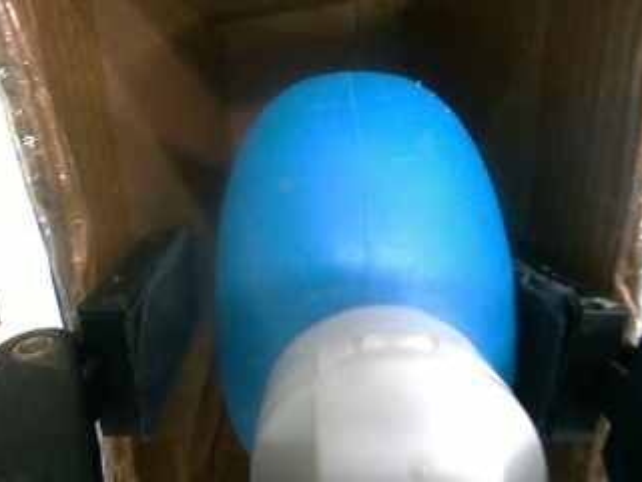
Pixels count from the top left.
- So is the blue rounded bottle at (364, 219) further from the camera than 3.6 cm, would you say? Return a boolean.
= True
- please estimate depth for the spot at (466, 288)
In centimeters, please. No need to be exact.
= 7
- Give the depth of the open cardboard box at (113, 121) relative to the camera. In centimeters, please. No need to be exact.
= 9
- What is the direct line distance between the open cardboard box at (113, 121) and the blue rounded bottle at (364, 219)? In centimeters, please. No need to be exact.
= 6
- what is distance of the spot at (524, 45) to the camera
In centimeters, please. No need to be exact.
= 10
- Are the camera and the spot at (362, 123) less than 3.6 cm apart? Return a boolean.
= False
